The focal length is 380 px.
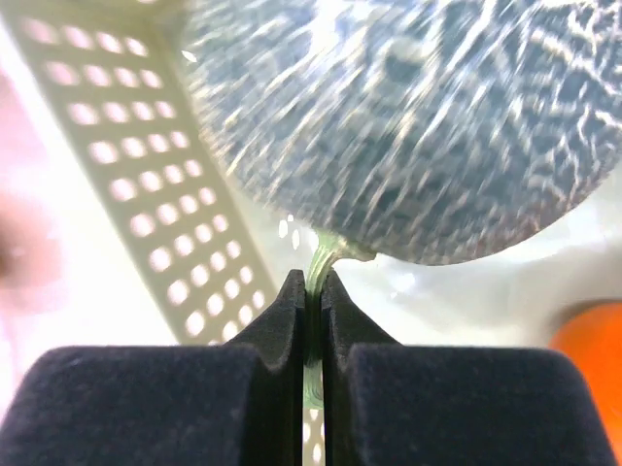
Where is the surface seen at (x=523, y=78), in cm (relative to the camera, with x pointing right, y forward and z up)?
(3.8, 6.9, 2.9)

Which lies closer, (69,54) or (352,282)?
(69,54)

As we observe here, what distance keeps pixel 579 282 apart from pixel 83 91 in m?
0.228

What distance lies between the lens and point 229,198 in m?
0.204

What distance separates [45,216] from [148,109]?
5.39 inches

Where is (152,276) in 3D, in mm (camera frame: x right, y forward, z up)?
(-62, 143, -14)

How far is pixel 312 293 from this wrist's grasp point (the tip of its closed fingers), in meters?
0.033

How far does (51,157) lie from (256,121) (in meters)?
0.209

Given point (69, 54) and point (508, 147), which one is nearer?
point (508, 147)

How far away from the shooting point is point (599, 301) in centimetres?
17.9

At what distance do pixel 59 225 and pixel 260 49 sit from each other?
0.756 feet

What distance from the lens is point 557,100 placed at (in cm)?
7.1

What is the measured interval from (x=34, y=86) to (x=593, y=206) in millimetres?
222

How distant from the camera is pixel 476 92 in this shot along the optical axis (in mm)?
70

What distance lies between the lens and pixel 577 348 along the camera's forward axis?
151 millimetres

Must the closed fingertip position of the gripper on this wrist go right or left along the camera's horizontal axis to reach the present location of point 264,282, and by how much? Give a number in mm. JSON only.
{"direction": "left", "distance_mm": 28}

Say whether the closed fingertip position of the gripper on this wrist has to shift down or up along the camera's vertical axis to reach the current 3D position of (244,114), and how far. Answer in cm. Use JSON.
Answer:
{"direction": "up", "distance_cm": 4.4}

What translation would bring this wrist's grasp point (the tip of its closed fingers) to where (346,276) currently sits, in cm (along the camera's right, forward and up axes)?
(1.7, 5.8, -0.5)

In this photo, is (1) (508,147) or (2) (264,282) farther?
(2) (264,282)

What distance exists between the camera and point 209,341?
0.160 m

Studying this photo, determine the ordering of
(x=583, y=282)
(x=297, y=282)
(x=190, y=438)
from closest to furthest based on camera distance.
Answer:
1. (x=190, y=438)
2. (x=297, y=282)
3. (x=583, y=282)

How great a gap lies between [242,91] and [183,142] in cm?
11.0

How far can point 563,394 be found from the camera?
3.2cm

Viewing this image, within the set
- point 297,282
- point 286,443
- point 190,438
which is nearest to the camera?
point 190,438

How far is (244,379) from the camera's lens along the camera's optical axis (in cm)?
3.4

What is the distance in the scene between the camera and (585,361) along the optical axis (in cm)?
14.5

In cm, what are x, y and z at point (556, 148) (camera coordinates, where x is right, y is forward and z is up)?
(4.7, 7.4, 1.8)
